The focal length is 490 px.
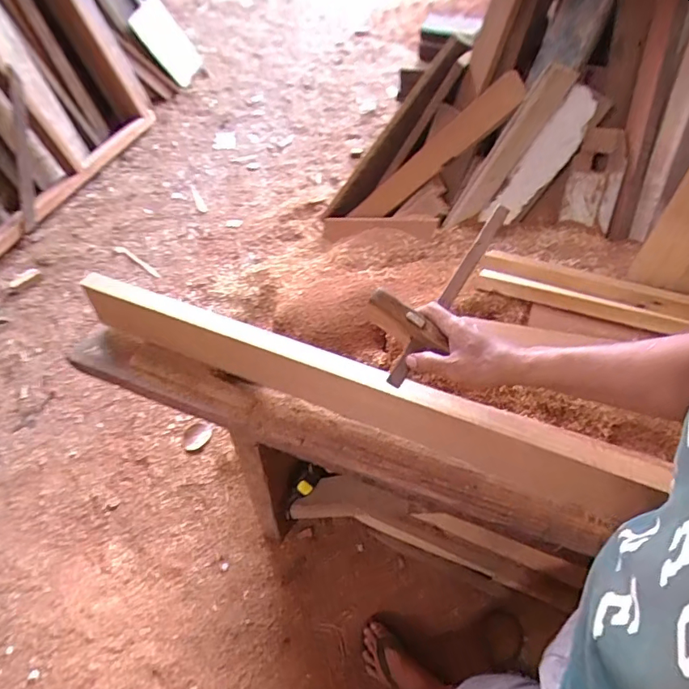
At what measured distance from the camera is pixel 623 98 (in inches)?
49.02

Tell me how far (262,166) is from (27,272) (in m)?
1.17

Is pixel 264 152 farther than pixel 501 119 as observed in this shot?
Yes

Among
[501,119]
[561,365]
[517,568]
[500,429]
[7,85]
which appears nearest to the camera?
[561,365]

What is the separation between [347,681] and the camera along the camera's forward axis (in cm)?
117.5

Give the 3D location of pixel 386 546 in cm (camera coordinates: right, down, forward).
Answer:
(11.4, 54.2, 132.7)

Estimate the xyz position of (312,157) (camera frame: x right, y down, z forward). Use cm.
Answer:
(-16.1, -94.5, 249.4)

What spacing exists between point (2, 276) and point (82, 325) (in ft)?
1.50

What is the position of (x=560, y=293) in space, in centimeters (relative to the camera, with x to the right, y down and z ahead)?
(51.8, -12.3, 118.2)

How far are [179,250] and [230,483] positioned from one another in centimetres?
112.4

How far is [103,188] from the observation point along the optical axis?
2432 millimetres

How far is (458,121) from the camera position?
145.7 cm

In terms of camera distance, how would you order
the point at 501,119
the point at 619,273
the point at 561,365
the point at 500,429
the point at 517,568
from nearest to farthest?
the point at 561,365, the point at 500,429, the point at 517,568, the point at 619,273, the point at 501,119

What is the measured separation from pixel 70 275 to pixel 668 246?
6.777ft

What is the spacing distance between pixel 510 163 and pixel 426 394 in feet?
3.12

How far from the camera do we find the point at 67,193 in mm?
2317

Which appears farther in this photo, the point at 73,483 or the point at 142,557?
the point at 73,483

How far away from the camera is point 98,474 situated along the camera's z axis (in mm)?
1497

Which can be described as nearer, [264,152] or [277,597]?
[277,597]

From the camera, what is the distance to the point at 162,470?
1476 millimetres

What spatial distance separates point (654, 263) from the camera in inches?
46.54

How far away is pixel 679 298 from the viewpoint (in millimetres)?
1078

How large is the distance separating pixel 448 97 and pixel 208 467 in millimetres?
1297
